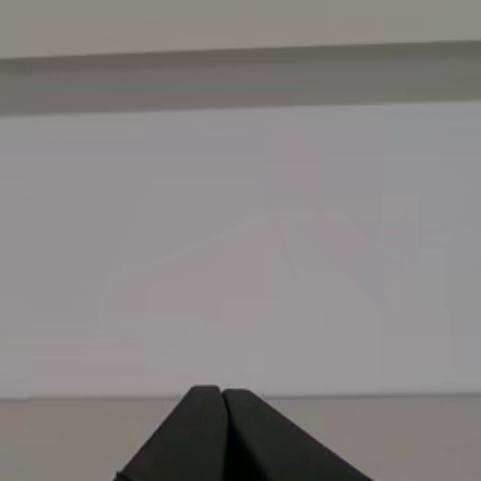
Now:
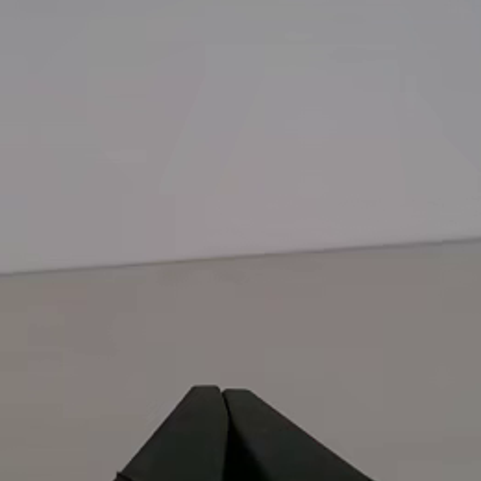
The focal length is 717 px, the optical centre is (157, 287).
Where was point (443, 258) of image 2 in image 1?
[420, 410]
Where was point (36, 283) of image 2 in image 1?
[22, 411]
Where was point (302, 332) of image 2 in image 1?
hidden
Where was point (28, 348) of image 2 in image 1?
[10, 480]
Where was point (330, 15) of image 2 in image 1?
[318, 180]
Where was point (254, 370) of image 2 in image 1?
out of view
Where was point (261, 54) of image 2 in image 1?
[253, 211]
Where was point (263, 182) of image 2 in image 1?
[250, 327]
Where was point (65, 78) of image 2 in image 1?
[67, 220]
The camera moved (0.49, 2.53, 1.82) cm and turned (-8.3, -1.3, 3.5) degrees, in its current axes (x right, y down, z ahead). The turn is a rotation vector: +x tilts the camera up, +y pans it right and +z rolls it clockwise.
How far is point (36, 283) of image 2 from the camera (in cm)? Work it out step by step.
Match in image 1: (22, 411)
Lens distortion: small
Without the rotation = (22, 411) rotated by (8.3, 1.3, -3.5) degrees = (45, 313)
Disparity in y = 313 − 283 = 30 px
Pixels from centre = 313 − 287 = 26 px
Depth = (focal length × move down − pixels from centre × move ahead) / disparity = (717 × 2.53 − 26 × 1.82) / 30 = (1814.01 − 47.32) / 30 = 1766.69 / 30 = 58.9 cm
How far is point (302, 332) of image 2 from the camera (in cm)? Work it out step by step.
Match in image 1: hidden, so can't triangulate
Estimated depth ≈ 50.6 cm
